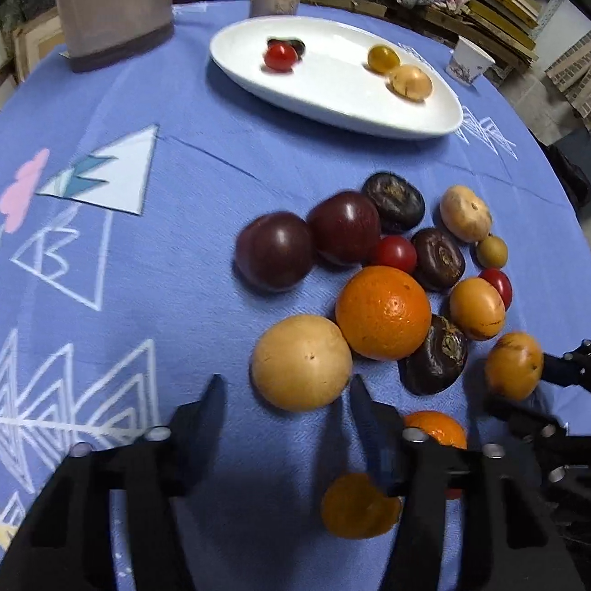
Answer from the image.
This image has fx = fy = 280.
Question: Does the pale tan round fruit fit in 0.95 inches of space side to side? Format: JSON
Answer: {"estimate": false}

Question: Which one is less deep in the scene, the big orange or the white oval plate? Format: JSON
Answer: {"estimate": "big orange"}

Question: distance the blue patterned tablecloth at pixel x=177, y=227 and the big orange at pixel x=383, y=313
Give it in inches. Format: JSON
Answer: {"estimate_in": 4.7}

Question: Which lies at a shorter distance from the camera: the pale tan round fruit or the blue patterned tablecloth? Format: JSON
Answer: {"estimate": "pale tan round fruit"}

